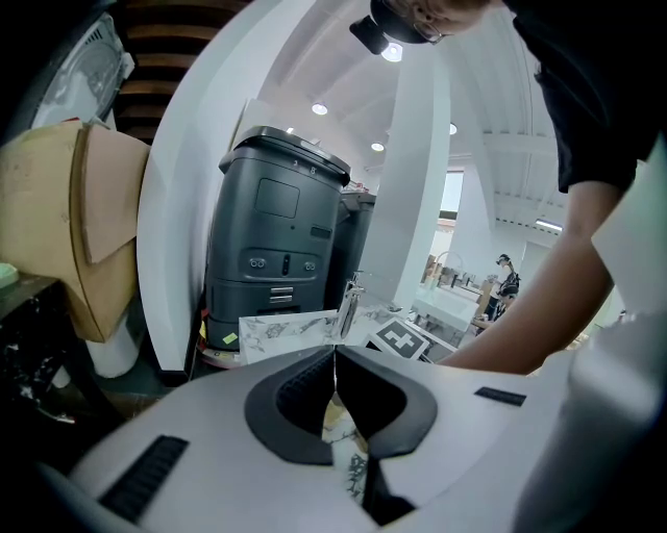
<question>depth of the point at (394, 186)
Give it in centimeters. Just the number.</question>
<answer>62.3</answer>
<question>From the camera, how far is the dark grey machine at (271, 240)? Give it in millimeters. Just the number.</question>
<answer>564</answer>
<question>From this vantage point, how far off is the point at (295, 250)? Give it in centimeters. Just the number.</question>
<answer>63.4</answer>
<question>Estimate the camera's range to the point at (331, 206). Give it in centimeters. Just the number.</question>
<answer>69.1</answer>
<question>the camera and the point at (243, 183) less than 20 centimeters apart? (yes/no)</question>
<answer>no</answer>
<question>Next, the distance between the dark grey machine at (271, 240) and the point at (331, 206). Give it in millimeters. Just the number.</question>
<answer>315</answer>
